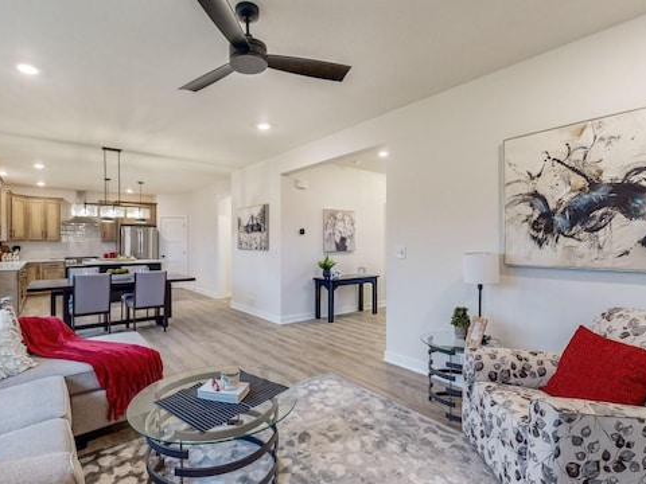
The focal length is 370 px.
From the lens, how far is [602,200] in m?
2.35

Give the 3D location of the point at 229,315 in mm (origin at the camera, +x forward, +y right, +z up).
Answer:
(6408, -1600, -1262)

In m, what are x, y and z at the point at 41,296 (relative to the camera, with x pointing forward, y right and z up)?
(8.68, -6.47, -1.25)

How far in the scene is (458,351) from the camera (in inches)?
107

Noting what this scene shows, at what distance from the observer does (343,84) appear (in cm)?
318

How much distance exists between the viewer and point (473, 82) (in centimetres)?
313

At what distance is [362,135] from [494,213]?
1.87m

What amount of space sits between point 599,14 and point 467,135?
1.16 meters

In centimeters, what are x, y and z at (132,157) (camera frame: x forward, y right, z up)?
(593, -300, 133)

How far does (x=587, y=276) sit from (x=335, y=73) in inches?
84.9

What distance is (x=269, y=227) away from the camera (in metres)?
5.98

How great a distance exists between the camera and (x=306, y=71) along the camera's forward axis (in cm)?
231

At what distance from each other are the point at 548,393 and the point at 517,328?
88 cm

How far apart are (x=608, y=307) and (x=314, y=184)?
4.44 meters

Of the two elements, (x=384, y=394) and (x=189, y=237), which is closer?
(x=384, y=394)

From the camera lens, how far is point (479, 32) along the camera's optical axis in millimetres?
2409

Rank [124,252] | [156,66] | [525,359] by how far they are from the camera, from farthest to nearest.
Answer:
[124,252], [156,66], [525,359]

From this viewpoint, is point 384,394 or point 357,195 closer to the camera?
point 384,394

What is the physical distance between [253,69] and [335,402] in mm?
2454

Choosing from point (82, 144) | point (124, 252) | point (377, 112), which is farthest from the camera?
point (124, 252)

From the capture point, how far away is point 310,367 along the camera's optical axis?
3.76 meters

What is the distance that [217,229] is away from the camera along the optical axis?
27.9 feet

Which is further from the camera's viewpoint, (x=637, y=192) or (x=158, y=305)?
(x=158, y=305)
